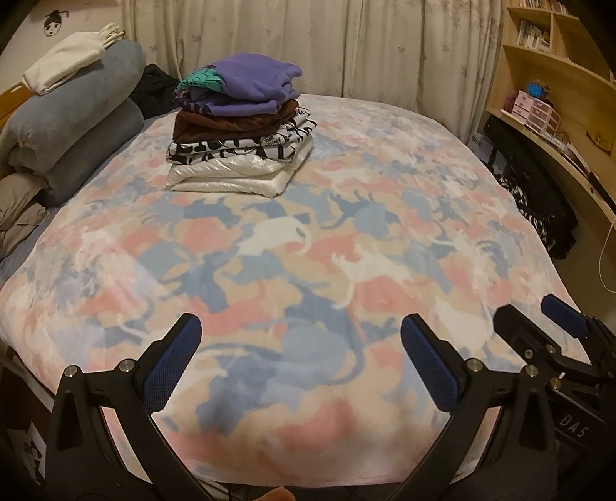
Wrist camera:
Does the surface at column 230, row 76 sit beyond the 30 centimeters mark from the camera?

Yes.

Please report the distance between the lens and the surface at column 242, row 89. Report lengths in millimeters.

392 millimeters.

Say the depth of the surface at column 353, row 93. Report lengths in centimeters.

137 centimeters.

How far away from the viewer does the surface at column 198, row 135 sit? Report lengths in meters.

0.45 meters.

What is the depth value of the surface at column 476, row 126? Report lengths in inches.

48 inches.

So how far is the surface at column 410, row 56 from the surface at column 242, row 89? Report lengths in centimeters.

147 centimeters.

